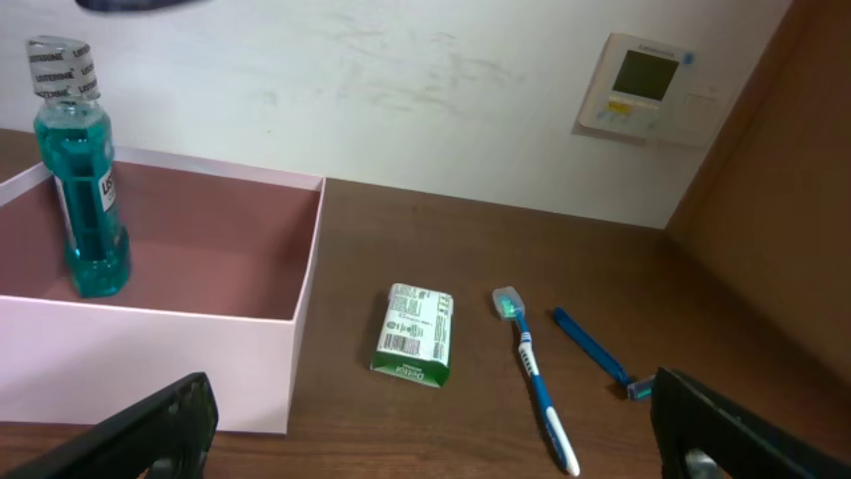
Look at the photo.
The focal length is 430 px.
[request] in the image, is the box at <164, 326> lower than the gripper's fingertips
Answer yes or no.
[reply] No.
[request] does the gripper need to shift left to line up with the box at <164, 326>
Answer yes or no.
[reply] Yes.
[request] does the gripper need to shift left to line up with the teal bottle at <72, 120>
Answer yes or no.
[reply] Yes.
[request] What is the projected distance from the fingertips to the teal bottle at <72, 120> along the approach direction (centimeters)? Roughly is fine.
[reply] 20 centimeters.
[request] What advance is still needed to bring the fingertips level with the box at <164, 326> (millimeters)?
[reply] 99 millimeters.
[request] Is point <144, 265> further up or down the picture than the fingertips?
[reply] Up.
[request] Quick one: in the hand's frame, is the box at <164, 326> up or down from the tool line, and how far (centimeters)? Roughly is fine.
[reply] 5 centimeters down.
